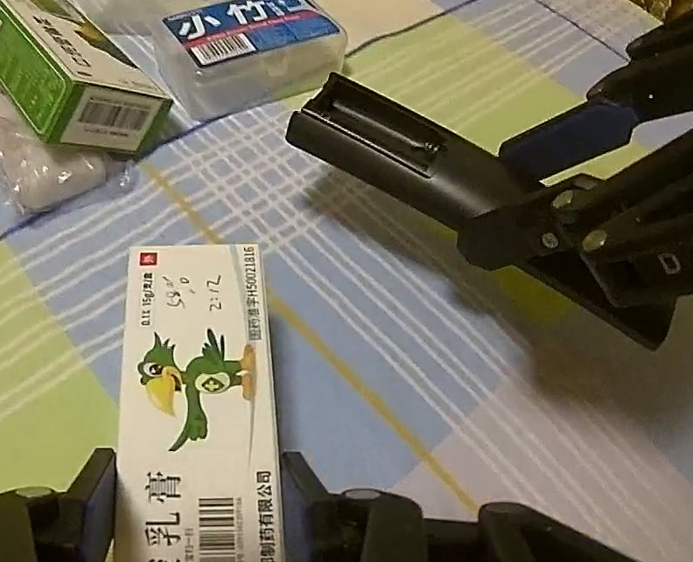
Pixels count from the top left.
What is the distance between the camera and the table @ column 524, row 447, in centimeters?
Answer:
~22.0 cm.
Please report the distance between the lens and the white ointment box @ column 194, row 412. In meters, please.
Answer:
~0.147 m.
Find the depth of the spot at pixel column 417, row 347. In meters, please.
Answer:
~0.238 m.
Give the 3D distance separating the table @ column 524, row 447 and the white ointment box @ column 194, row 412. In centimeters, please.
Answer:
~12.6 cm.
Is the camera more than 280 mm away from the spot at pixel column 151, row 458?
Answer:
No.
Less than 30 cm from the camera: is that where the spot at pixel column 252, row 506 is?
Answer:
Yes.
